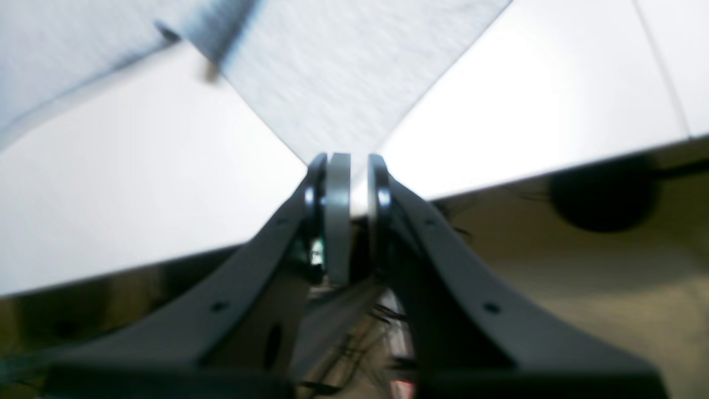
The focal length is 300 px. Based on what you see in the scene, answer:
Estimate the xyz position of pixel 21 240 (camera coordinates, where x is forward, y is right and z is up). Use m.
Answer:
(0.235, -0.263, -0.032)

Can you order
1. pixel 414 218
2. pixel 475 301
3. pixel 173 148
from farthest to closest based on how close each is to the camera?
pixel 173 148 → pixel 414 218 → pixel 475 301

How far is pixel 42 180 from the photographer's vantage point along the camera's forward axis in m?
0.230

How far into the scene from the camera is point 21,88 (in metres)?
0.242

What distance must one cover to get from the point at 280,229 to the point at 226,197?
119 mm

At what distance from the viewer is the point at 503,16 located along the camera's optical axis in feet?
0.480

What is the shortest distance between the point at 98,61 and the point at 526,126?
28.5 cm

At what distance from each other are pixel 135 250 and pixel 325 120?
6.08 inches

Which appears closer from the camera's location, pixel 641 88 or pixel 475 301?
pixel 475 301

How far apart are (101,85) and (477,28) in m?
0.253

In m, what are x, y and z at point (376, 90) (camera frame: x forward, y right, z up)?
(0.161, 0.011, 0.058)

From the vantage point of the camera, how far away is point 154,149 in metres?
0.199

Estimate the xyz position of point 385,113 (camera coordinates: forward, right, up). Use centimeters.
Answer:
(15.9, 1.6, 4.5)

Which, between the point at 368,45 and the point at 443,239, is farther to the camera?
the point at 368,45

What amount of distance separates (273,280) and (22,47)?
34.5 cm

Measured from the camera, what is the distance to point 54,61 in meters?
0.232

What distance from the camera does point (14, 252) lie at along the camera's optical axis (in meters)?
0.237

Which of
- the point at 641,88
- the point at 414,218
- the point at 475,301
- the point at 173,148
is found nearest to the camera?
the point at 475,301

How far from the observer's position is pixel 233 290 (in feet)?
0.198

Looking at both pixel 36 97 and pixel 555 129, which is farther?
pixel 36 97

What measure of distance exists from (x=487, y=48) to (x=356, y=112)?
7.1 centimetres

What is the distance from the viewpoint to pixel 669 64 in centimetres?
12.7

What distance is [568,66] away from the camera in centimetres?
13.6
